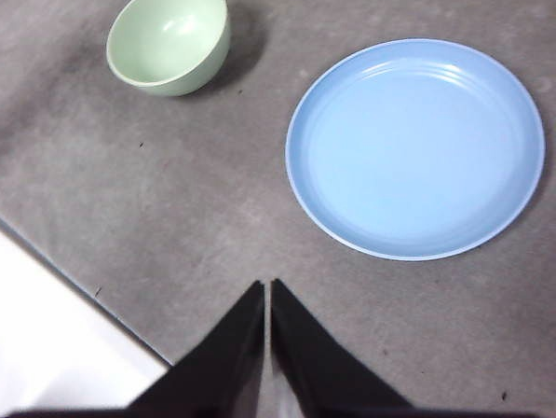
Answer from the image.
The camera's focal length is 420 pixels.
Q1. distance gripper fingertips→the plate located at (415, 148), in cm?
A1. 28.3 cm

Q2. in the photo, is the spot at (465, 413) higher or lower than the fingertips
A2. lower

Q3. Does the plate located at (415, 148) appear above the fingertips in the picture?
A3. yes

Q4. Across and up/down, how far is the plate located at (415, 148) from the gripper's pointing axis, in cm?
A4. right 13.0 cm and down 2.5 cm

